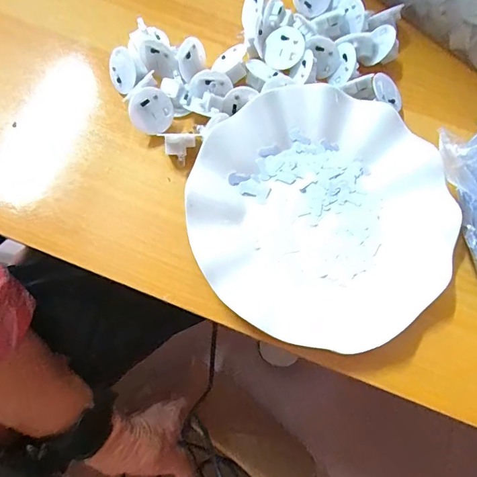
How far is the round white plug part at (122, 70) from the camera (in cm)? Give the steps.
Opposite edges: (117, 47), (126, 94)
Real size ≈ 3.7 cm
Apparent size = √((126 − 117)² + (94 − 47)²) = 48 px
Focal length ≈ 410 px
Depth = focal length × real size / apparent size = 410 × 3.7 / 48 = 31.6 cm
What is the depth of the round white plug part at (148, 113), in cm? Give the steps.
Opposite edges: (150, 86), (150, 135)
Real size ≈ 3.6 cm
Apparent size = 135 − 86 = 49 px
Depth = focal length × real size / apparent size = 410 × 3.6 / 49 = 30.1 cm
